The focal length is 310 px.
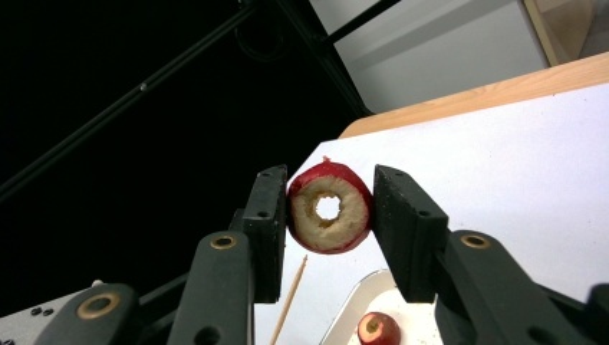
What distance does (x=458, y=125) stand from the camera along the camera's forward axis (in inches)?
15.12

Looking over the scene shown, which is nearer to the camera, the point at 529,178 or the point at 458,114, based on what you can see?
the point at 529,178

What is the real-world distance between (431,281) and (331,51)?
1.888 m

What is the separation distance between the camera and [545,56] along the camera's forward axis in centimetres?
138.1

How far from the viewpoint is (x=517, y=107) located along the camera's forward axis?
0.336 metres

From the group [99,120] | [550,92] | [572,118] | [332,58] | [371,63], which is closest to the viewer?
[572,118]

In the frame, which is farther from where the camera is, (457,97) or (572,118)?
(457,97)

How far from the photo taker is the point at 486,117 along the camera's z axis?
1.184 feet

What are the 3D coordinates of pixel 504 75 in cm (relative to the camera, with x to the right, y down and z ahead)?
(99.1, -48.1, 152.0)

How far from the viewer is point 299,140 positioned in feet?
5.745

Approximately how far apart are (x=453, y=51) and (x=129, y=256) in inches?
70.73

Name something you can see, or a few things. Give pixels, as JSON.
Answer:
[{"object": "cored red fruit", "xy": [329, 209]}]

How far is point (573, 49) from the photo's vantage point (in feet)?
4.400

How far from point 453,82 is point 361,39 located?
1.944 ft

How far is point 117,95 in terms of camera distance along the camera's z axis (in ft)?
3.988

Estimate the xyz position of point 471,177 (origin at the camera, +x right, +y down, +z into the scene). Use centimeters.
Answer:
(16.4, 0.4, 30.1)

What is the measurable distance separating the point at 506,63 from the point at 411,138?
1.418 m

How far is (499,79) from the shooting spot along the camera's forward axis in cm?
154.4
